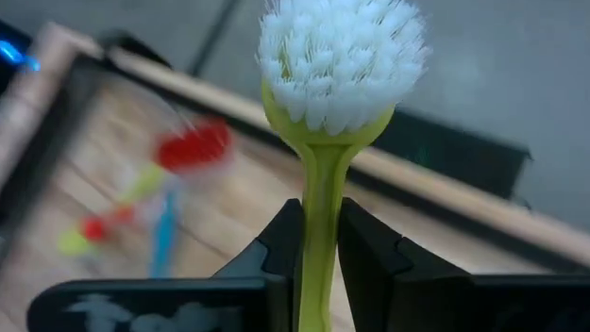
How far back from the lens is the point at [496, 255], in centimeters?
About 27.5cm.

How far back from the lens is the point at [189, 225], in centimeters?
About 37.6cm.

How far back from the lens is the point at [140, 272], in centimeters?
About 38.2cm.

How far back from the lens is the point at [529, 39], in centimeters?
About 105.5cm.

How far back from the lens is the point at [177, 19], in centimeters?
About 159.8cm.

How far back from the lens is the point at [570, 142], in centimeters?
About 95.5cm.

